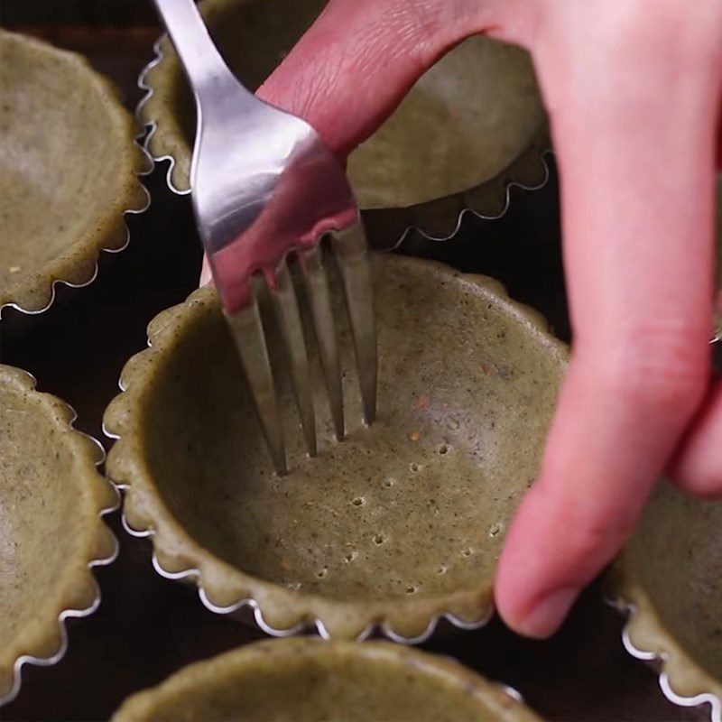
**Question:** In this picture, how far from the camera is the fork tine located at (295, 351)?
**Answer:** It's roughly 0.319 m from the lens.

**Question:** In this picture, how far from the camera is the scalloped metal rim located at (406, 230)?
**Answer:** It's roughly 0.350 m from the lens.

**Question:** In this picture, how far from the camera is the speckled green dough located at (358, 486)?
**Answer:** It's roughly 0.336 m from the lens.

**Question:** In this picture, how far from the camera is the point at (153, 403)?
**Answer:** It's roughly 0.318 m from the lens.

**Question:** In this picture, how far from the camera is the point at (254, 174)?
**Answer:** It's roughly 0.303 m from the lens.

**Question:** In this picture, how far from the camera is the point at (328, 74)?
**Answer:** It's roughly 0.321 m from the lens.

